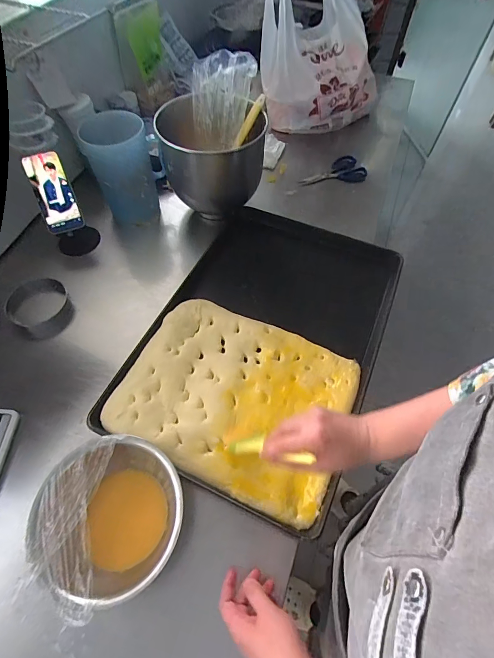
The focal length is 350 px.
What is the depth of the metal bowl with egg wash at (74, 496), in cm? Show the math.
Endpoints: (104, 437), (104, 608)
Physical span ≈ 23.7 cm
Span in the image = 608 − 437 = 171 px
Depth = focal length × physical span / span in the image = 350 × 23.7 / 171 = 48.5 cm
